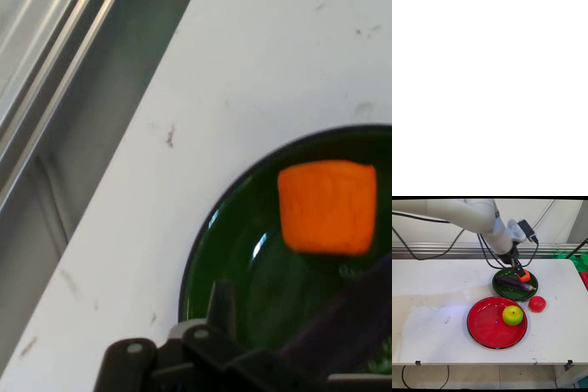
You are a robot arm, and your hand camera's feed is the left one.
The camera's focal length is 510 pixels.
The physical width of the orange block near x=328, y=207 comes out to 5.6 cm.
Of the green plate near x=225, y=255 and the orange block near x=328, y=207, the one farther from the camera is the green plate.
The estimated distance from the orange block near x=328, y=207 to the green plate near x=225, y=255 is 9.0 cm.
